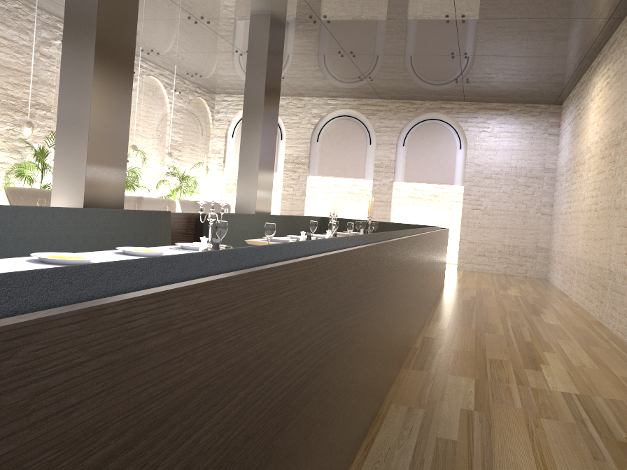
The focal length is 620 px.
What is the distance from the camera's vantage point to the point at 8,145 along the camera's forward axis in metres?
8.95

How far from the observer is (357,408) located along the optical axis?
2.83 meters

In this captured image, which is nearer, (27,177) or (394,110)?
(27,177)

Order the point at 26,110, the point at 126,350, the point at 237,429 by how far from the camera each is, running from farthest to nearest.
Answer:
the point at 26,110 > the point at 237,429 > the point at 126,350

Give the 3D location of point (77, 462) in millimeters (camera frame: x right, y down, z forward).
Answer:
(-291, 281, 767)

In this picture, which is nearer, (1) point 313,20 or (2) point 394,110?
(1) point 313,20

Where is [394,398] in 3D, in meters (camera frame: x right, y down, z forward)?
(0.50, 1.01, 3.85)

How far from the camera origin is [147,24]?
9.82 m

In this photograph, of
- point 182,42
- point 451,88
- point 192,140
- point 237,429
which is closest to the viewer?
point 237,429

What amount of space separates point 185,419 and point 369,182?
15.5 meters

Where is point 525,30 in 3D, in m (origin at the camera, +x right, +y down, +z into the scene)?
(2.97, -2.87, 8.68)

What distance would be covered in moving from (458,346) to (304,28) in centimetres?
581

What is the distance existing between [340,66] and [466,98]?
361 centimetres

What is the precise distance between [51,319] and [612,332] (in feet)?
24.5

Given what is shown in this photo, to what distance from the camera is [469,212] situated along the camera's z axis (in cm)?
1429

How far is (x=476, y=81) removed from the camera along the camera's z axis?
12.1 metres

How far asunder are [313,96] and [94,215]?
11.2 meters

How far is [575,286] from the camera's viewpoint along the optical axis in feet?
32.6

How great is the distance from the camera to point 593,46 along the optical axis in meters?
9.19

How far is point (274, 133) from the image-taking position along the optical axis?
9.45 metres

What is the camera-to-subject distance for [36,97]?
9.40 metres

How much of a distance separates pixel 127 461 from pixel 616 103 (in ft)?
27.8
